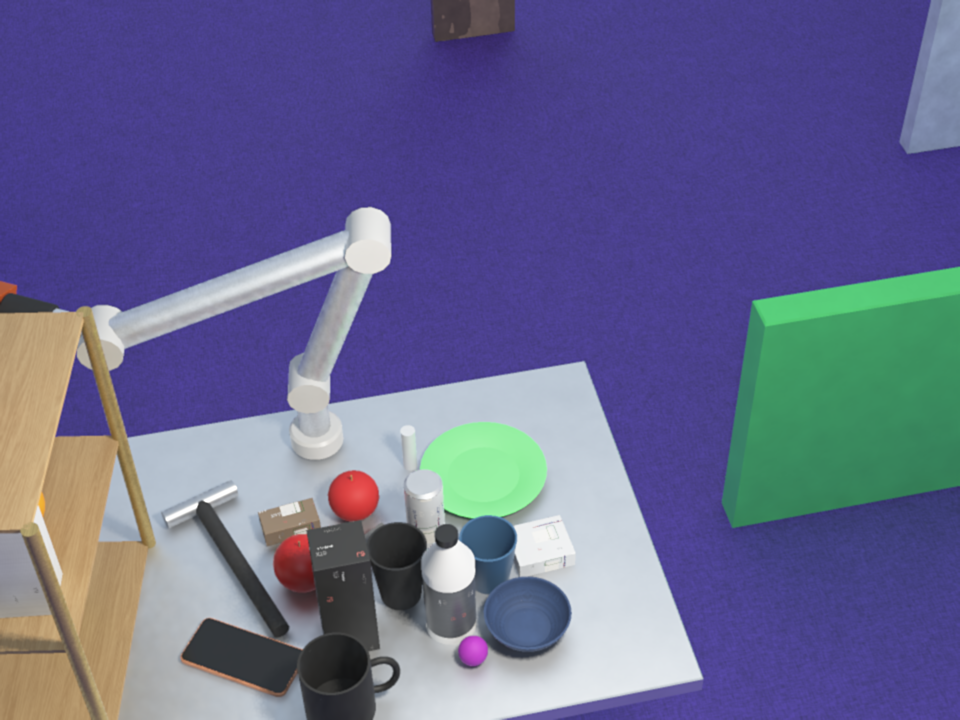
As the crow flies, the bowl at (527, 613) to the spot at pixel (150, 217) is 2.40 m.
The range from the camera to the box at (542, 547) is 2.09 m.
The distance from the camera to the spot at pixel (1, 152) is 4.33 m.
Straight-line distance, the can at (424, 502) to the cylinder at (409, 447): 0.18 m.
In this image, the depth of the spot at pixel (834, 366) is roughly 3.00 m.
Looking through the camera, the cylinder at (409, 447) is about 2.19 m away.
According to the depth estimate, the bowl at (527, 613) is 2.04 m from the camera.
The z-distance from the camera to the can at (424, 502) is 2.03 m.
